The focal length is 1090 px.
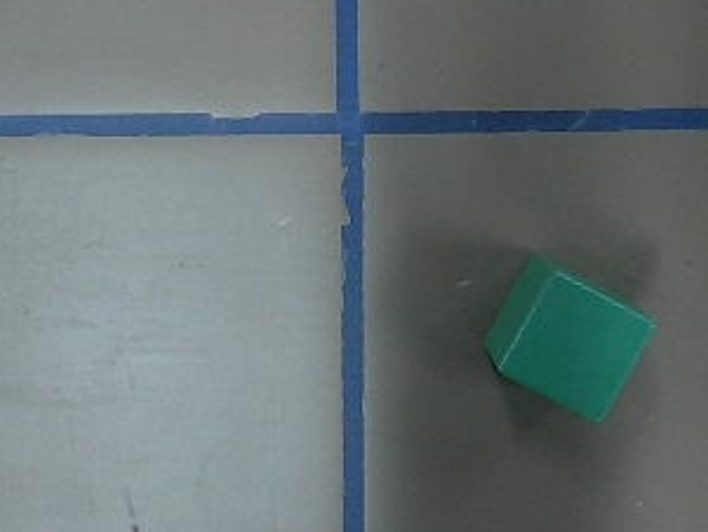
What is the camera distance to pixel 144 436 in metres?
0.513

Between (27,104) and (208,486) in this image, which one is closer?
(27,104)

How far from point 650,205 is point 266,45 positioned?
18.8cm

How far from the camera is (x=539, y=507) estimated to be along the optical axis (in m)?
0.523

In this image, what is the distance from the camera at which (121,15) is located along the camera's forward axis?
479mm

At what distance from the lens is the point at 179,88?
48.5 cm

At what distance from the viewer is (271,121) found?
0.489 m

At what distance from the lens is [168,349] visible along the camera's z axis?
0.506m

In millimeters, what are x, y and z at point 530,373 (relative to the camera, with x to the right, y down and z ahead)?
(73, 44, 462)

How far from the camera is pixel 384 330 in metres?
0.507

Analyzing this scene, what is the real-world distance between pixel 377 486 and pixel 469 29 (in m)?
0.215

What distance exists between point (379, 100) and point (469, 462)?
17.4cm

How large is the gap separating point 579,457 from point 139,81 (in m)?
0.267

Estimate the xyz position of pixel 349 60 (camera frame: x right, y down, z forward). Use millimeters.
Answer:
(-2, -92, 485)

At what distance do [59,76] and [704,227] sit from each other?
0.982 ft

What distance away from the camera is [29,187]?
49.1cm

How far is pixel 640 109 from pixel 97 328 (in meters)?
0.267

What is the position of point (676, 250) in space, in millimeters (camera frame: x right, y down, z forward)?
(146, -7, 503)

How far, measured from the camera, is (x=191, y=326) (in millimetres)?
504
